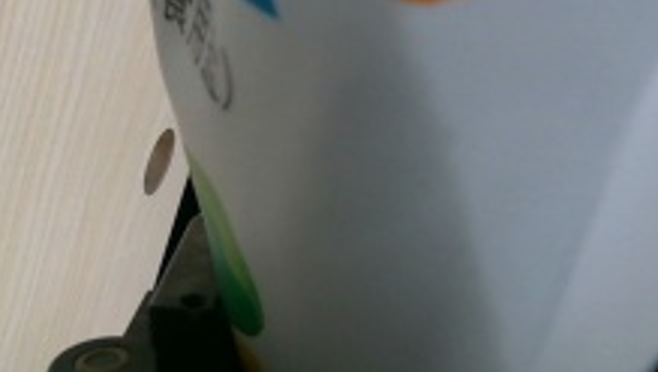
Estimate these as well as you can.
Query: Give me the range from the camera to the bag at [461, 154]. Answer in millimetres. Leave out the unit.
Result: 51
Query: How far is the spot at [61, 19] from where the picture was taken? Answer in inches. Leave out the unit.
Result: 10.6
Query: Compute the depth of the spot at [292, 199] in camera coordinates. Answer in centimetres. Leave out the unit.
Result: 6.1
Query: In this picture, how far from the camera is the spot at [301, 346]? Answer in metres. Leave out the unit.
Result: 0.069
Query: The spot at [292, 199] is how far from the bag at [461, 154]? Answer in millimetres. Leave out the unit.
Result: 17
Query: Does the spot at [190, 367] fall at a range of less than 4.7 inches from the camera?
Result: Yes.
